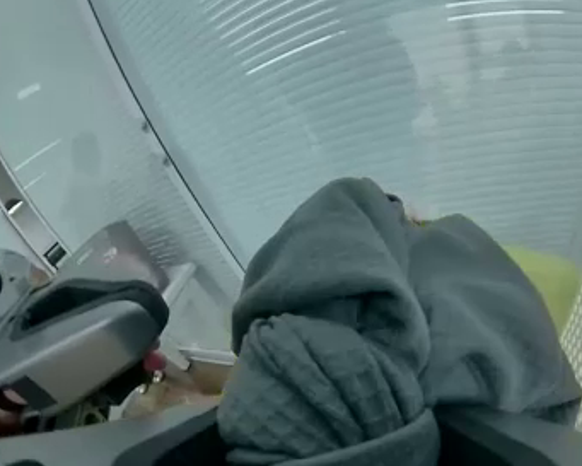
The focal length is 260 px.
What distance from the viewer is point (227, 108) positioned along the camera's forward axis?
0.539 m

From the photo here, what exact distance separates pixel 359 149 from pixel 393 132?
76mm

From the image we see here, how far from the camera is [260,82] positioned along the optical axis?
48.5 centimetres

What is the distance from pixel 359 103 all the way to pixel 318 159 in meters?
0.145

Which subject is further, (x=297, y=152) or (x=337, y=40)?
(x=297, y=152)

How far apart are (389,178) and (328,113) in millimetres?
182

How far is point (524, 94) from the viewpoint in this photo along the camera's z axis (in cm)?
31.7

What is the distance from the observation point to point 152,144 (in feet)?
2.052

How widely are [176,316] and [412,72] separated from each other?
2.950 feet

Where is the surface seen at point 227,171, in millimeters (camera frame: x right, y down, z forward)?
(-157, -153, 641)

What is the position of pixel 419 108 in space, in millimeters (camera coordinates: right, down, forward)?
(222, -233, 413)

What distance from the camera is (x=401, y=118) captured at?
43.7cm

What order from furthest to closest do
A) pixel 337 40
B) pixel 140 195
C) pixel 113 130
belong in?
pixel 140 195
pixel 113 130
pixel 337 40

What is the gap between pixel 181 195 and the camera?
0.705 metres

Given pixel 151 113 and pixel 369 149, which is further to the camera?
pixel 151 113

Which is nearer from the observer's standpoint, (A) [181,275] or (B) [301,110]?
(B) [301,110]

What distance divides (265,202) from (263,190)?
0.034 metres

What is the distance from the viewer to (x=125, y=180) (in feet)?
2.466

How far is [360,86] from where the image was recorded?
42.9 cm

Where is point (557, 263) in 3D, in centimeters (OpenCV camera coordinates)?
(66.2, 5.5, 43.9)

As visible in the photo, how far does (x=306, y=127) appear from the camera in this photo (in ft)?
1.681

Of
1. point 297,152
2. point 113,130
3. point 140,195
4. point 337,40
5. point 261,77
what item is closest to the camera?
point 337,40

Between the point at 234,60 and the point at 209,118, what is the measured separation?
14.3 centimetres
